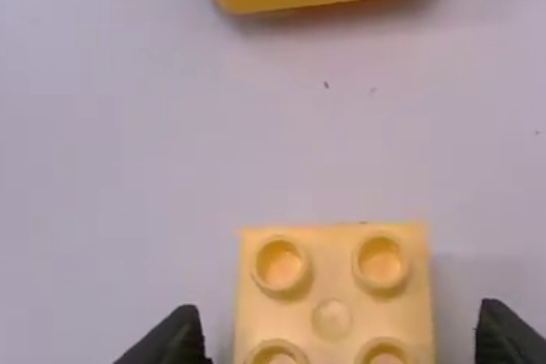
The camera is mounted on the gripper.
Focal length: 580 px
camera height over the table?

11.3 centimeters.

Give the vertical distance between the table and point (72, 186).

0.0 centimeters.

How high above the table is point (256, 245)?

2.1 centimeters.

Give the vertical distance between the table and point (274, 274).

1.9 centimeters.

